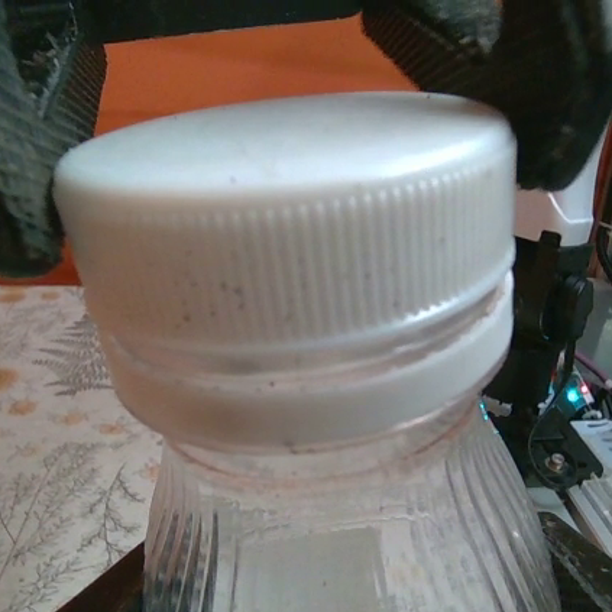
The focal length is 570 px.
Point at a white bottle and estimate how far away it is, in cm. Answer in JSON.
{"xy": [294, 261], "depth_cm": 5.4}
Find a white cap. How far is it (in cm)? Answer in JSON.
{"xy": [265, 245], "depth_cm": 5.3}
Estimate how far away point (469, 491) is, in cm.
7.5
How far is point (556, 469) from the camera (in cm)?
38.9
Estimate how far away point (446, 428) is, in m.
0.072
